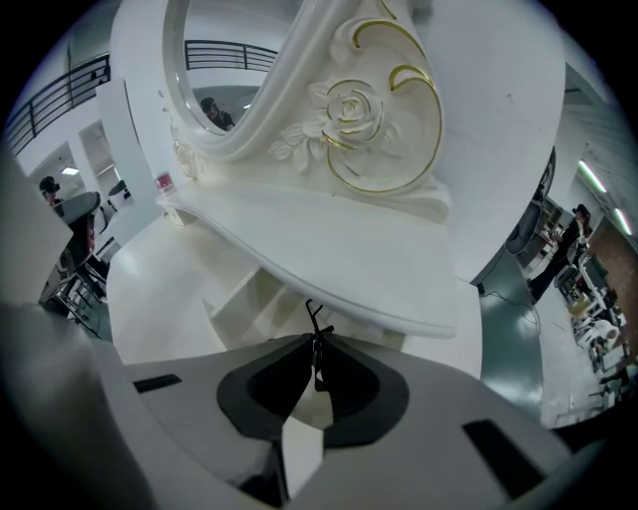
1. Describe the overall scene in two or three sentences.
A wide-angle view shows a white, ornate mirror stand with a curved ledge in a bright indoor space. Part of a grey and black gripper fills the bottom of the view, with a small dark wire-like object near its centre. People, railings and cluttered work areas can be seen in the background.
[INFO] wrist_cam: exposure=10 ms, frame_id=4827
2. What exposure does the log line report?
The log line reports an exposure of 10 ms.
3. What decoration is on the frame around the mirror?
It has a raised rose with leaves and curling scrolls, picked out with gold lines.
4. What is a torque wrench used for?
A torque wrench is used to tighten a bolt or nut to a set amount of turning force.
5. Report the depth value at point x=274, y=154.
about 192mm
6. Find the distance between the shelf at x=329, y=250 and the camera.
about 122mm
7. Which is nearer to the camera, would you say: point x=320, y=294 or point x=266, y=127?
point x=320, y=294
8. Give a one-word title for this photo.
Vanity
